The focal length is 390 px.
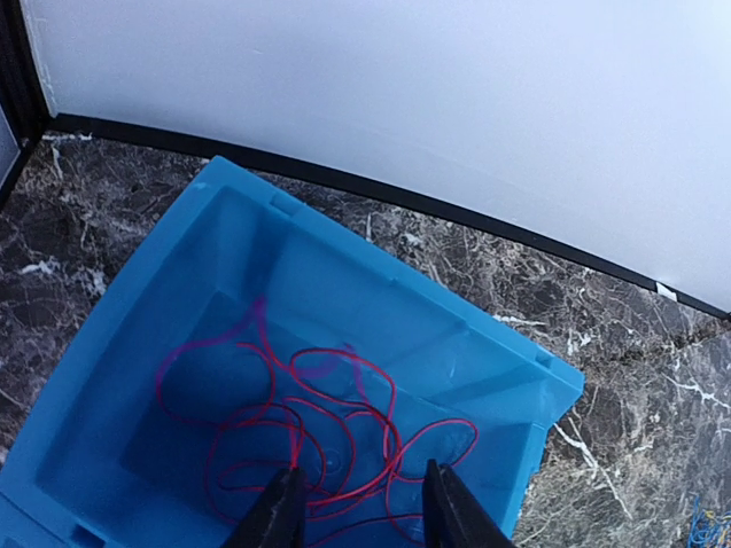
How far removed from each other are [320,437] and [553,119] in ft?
0.92

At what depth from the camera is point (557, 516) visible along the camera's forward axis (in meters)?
0.26

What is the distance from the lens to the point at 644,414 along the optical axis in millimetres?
345

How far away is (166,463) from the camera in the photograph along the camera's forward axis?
0.606 ft

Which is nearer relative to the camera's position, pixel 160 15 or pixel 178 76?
pixel 160 15

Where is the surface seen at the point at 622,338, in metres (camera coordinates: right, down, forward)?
(0.288, 0.072, 0.373)

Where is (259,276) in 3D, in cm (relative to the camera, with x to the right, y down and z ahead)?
(-5.5, 0.1, 20.0)

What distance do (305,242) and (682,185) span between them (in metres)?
0.39

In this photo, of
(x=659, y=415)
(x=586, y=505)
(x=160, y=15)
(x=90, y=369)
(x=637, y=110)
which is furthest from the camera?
(x=659, y=415)

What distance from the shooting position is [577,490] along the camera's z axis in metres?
0.28

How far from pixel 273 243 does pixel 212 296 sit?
3.44 inches

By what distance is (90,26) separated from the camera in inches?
7.54

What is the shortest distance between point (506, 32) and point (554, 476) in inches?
13.19

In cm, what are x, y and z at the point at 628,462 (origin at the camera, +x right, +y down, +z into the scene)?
(27.1, 19.2, 31.0)

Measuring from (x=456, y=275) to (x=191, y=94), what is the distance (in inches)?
10.03

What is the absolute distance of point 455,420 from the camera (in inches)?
10.07

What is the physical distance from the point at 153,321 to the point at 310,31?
195 mm

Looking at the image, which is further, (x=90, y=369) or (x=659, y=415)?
(x=659, y=415)

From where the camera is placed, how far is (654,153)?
276 millimetres

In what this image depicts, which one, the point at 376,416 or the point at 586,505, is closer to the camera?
the point at 376,416

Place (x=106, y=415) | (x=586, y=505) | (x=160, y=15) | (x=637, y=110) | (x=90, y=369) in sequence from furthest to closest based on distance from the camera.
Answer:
(x=586, y=505), (x=637, y=110), (x=160, y=15), (x=106, y=415), (x=90, y=369)

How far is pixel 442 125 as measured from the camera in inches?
11.23

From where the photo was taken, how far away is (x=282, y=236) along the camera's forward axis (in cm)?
16.2
